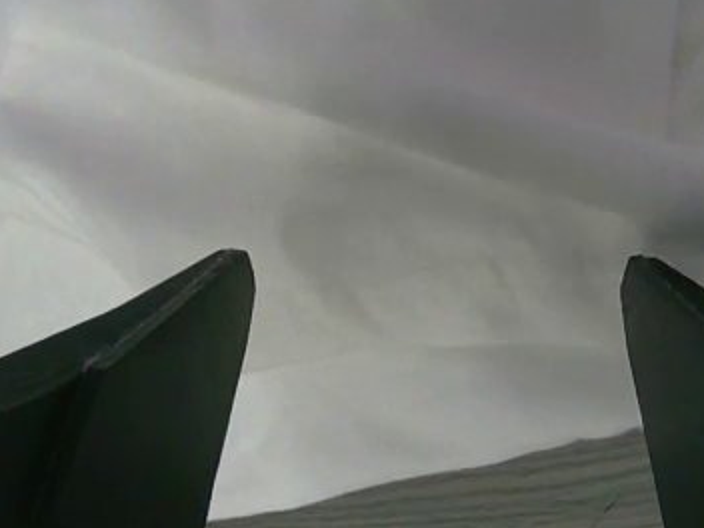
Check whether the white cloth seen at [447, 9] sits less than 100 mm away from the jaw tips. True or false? True
